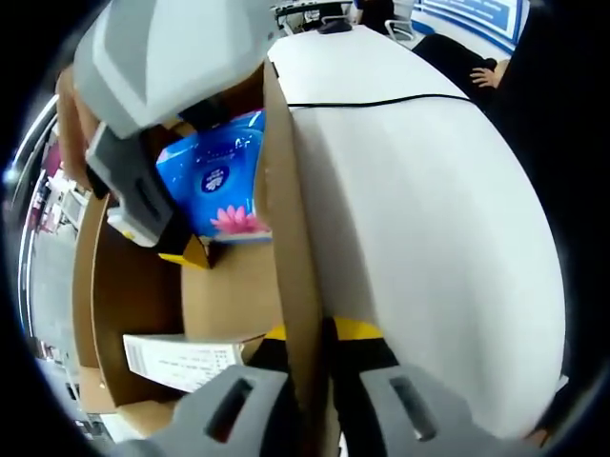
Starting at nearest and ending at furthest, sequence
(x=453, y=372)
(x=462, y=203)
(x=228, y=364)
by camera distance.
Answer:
(x=228, y=364) → (x=453, y=372) → (x=462, y=203)

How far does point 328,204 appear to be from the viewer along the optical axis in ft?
0.518

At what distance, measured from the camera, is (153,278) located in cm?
13.1

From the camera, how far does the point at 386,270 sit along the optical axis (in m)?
0.132

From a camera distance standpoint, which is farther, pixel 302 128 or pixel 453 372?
pixel 302 128

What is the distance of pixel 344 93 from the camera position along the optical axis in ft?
0.688

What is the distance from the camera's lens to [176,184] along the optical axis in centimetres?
11.5

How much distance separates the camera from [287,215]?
9.3cm

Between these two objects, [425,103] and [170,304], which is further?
[425,103]

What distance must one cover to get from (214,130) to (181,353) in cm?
15.0

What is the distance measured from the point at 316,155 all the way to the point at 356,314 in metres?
0.140

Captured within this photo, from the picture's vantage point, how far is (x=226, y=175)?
4.20 inches

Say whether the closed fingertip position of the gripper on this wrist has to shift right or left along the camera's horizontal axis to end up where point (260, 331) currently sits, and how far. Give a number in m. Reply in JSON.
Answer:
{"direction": "left", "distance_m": 0.038}

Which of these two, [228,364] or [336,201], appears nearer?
[228,364]

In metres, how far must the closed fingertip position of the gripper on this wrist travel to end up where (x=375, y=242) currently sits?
0.064

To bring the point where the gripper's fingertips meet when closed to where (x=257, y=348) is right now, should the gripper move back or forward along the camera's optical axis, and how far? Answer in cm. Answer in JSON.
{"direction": "back", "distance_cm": 5.2}

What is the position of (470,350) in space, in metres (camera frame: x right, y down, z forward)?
(0.114, 0.089, 0.096)

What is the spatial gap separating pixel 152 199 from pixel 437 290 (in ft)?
0.618

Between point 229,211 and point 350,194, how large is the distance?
3.74 inches

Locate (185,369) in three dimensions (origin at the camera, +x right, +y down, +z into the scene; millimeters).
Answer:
(-64, 67, 64)

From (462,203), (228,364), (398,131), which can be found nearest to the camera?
(228,364)

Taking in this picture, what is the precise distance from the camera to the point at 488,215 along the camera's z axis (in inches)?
5.04

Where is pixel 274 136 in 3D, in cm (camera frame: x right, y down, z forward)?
(-2.4, -5.2, 9.9)

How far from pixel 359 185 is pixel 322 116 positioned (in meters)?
0.102

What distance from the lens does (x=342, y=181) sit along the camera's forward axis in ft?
0.535

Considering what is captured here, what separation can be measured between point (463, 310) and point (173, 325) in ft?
0.790

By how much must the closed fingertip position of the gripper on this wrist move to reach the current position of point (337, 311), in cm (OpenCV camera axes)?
(1.7, 0.4, 0.4)
